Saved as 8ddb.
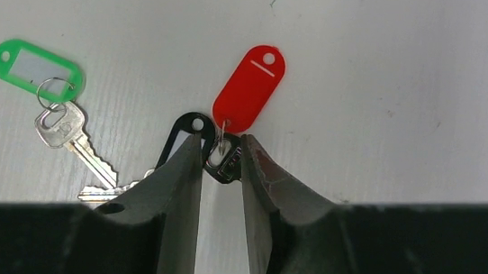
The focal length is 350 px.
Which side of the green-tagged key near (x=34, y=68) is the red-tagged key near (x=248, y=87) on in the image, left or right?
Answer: right
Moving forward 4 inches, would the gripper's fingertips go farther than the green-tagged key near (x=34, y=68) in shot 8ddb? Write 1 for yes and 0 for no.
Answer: 1
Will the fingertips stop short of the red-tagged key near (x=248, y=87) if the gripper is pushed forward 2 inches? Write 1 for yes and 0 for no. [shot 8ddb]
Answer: 0
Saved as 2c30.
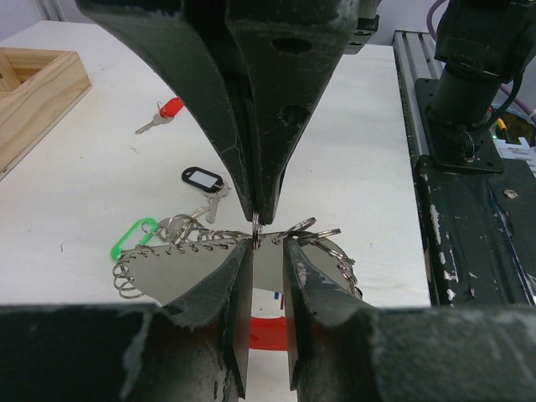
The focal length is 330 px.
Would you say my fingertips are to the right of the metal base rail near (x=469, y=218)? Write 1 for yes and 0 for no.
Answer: 0
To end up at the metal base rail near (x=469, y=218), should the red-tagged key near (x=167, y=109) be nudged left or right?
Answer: right
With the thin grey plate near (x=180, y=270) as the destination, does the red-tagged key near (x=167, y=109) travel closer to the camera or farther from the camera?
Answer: closer
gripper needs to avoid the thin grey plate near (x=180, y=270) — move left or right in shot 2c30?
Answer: right
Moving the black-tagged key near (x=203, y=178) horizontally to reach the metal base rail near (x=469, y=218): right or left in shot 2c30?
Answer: right
